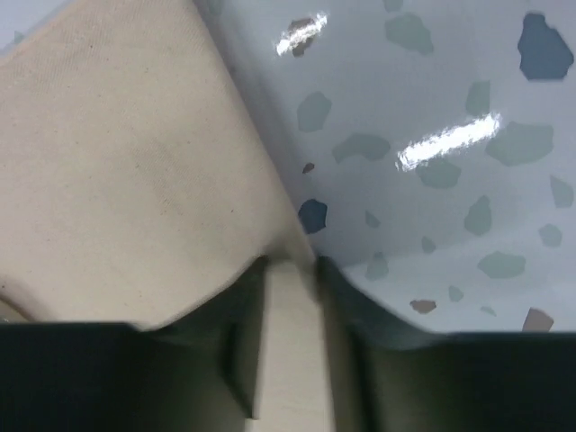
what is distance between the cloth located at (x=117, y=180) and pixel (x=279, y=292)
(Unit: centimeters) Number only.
8.3
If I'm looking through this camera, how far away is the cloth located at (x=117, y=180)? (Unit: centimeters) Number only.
14.2
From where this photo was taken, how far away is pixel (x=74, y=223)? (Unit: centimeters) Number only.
15.8
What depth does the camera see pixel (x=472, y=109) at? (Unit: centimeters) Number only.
11.0
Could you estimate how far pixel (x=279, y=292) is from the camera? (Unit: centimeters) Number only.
16.1
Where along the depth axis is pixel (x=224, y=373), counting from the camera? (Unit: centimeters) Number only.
5.9
